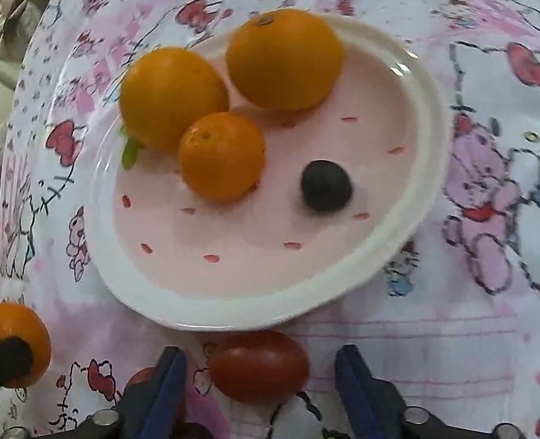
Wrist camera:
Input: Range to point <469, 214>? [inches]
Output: Around 4.5 in.
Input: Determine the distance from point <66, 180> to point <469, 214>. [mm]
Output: 250 mm
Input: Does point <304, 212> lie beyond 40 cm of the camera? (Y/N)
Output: N.
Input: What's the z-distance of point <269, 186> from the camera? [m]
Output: Roughly 0.166 m.
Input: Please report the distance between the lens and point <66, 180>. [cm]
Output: It's roughly 21.0 cm from the lens.
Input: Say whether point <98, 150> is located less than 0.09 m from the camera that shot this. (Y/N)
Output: N.
